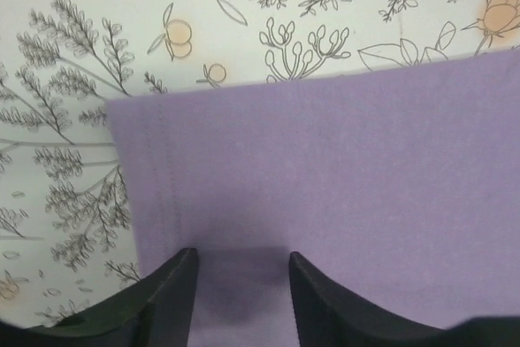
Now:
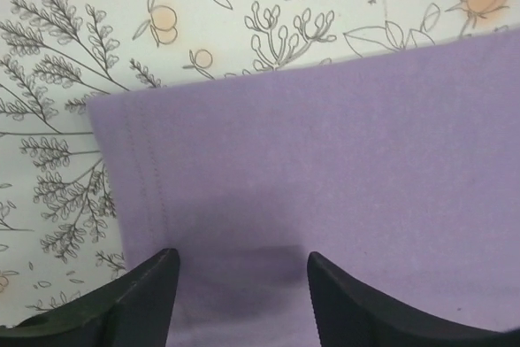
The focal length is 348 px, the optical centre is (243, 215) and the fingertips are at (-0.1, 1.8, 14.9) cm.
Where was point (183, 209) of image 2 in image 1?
[195, 216]
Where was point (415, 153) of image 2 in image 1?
[431, 167]
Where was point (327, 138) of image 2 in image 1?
[345, 149]
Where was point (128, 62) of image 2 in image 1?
[143, 75]
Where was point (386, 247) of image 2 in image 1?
[399, 260]
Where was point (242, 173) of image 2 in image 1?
[257, 180]
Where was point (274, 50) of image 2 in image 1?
[288, 65]
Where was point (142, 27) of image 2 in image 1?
[157, 41]
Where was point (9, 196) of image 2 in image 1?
[21, 205]
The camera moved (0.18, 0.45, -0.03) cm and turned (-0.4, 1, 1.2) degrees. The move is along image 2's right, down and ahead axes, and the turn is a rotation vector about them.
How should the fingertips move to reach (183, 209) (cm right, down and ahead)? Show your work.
Same point in image 1: (195, 216)
Lens distortion: small
Without the rotation = (195, 216) rotated by (0.4, -1, -1.2) degrees = (189, 215)
Disparity in x = 189 - 183 = 6 px, too small to triangulate
Estimated depth ≈ 14.8 cm
Right of the camera = (x - centre x) · depth / focal length = (183 - 243) · 14.8 / 348 = -2.6 cm
Down from the camera = (y - centre y) · depth / focal length = (209 - 215) · 14.8 / 348 = -0.3 cm
From the fingertips = (right, down, depth) - fingertips = (-2.6, -0.3, 14.8) - (-0.1, 1.8, 14.9) = (-2.5, -2.1, -0.1) cm
Between the fingers? maybe
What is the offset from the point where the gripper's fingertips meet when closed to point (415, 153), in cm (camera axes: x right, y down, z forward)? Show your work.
Same point in image 1: (431, 167)
Lens distortion: small
Without the rotation = (431, 167) rotated by (0.4, -1, -1.2) degrees = (422, 161)
Disparity in y = 161 - 153 = 8 px, too small to triangulate
Estimated depth ≈ 15.0 cm
Right of the camera = (x - centre x) · depth / focal length = (415 - 243) · 15.0 / 348 = 7.4 cm
Down from the camera = (y - centre y) · depth / focal length = (153 - 215) · 15.0 / 348 = -2.7 cm
From the fingertips = (right, down, depth) - fingertips = (7.4, -2.7, 15.0) - (-0.1, 1.8, 14.9) = (7.5, -4.5, 0.1) cm
Between the fingers? no
